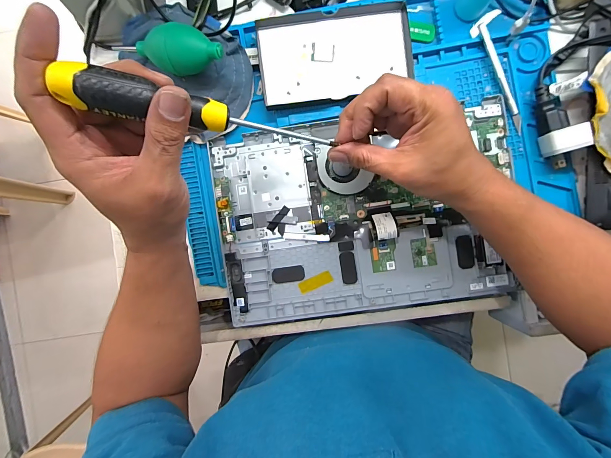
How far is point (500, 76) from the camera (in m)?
0.352
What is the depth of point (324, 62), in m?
0.348
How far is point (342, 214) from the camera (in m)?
0.351
